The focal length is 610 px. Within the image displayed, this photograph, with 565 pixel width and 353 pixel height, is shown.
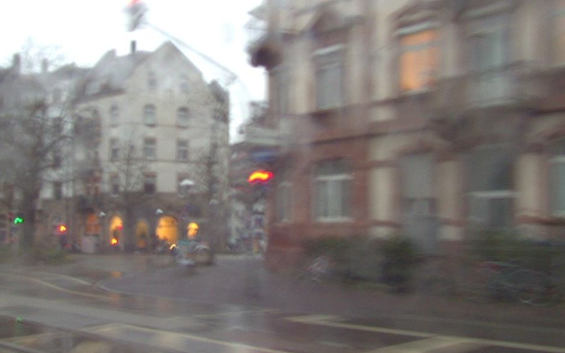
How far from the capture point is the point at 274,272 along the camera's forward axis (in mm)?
20490

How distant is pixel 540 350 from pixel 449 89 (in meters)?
7.78

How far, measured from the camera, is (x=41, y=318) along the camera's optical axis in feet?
32.6

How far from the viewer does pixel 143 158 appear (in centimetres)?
5934

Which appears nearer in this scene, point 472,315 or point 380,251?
point 472,315

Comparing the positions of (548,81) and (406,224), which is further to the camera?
(406,224)

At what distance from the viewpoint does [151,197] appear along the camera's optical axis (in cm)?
5933

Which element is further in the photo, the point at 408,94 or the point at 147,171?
the point at 147,171

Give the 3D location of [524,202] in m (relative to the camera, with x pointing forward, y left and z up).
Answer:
(17.87, -6.27, -0.73)

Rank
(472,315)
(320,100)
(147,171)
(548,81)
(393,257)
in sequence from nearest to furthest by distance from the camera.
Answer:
(472,315)
(393,257)
(548,81)
(320,100)
(147,171)

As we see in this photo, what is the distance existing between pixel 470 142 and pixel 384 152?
255 centimetres

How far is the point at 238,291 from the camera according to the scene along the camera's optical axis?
15628 mm

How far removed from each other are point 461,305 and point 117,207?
44.6m

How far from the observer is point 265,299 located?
14.1 metres

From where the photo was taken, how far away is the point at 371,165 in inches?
808

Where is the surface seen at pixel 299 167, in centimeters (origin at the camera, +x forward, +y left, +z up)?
(2209, -51, 30)

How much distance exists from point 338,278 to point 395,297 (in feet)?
14.9

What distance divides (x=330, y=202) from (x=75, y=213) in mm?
45945

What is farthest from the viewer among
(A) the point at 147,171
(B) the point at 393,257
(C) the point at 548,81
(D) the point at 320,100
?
(A) the point at 147,171

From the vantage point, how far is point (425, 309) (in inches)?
460

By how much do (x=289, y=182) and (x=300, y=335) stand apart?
17.8 ft

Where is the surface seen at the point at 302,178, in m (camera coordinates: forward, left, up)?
(22.04, -0.63, -0.08)

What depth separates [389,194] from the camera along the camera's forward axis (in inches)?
796
